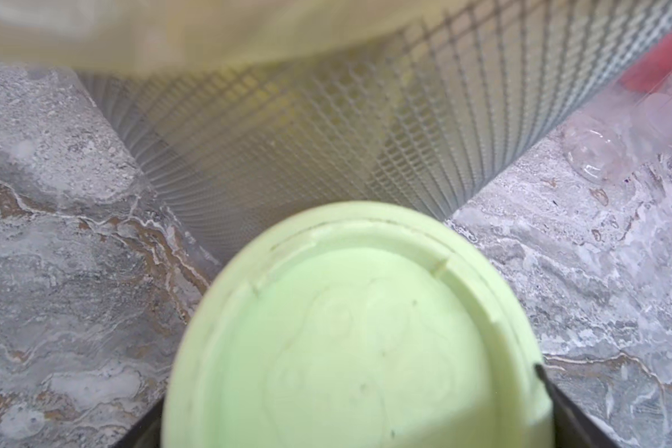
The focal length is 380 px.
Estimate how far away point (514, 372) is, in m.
0.077
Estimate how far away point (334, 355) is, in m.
0.075
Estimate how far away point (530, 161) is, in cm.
30.2
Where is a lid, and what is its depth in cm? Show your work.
Pixel: (353, 362)
Edge pixels: (174, 363), (542, 363)
Size in pixels = 542 - 174 = 368 px
True size ≈ 7.2 cm
Distance = focal length × true size / size in pixels = 380 × 7.2 / 368 = 7.4 cm
